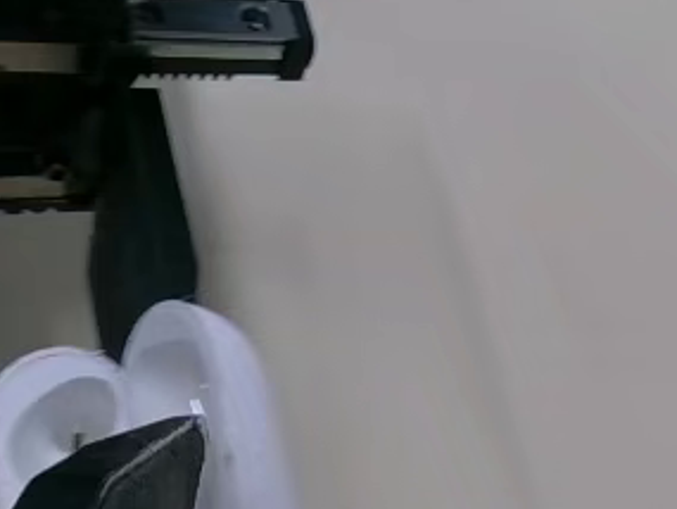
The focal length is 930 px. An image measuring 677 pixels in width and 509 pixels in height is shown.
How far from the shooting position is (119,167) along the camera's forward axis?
0.530 feet

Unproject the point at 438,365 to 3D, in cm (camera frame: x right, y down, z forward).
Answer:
(2.7, 3.1, 26.0)

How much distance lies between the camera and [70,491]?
0.076 metres

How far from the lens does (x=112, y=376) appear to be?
0.126m

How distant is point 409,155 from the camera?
0.301m

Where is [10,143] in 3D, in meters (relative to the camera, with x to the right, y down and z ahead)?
(-0.053, -0.017, 0.159)

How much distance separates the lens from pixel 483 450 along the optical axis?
0.246 m

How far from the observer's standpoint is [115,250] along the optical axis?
162mm

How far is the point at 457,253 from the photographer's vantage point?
0.935 feet

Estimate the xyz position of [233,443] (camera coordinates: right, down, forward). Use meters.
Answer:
(-0.012, 0.022, 0.111)

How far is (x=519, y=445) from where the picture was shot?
250mm

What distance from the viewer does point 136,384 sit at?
128 mm
